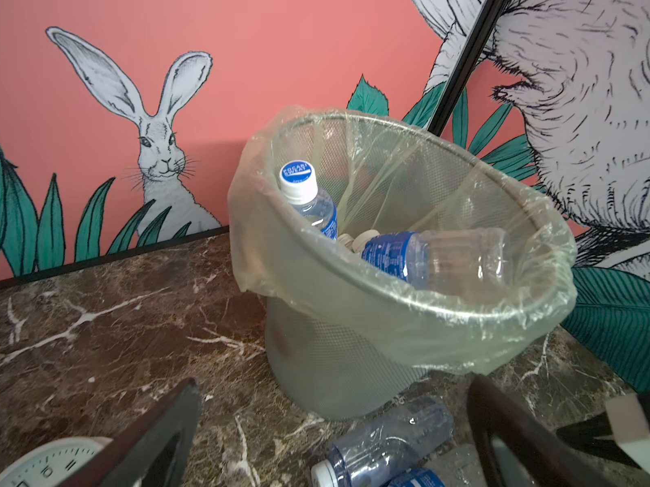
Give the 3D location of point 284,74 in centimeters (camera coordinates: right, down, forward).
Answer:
(-6.8, -26.4, 44.9)

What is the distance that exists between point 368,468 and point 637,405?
0.23 meters

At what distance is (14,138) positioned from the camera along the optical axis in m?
0.32

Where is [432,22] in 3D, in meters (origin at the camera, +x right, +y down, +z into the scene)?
(0.223, -0.426, 0.546)

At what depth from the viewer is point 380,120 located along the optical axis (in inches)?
12.80

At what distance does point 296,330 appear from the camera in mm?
253

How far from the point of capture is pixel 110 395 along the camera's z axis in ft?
1.08

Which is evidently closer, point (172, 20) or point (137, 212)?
point (172, 20)

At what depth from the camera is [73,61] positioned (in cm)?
30.9

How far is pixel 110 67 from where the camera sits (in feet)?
1.08

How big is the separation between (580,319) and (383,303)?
70.6 centimetres

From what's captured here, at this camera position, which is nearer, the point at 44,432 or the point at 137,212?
the point at 44,432

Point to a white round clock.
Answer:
(49, 464)

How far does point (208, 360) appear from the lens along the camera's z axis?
37.8 cm

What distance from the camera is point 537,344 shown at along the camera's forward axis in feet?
1.71

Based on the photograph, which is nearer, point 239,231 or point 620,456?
point 239,231

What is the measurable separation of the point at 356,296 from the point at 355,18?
49.3cm

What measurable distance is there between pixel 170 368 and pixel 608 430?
1.510ft
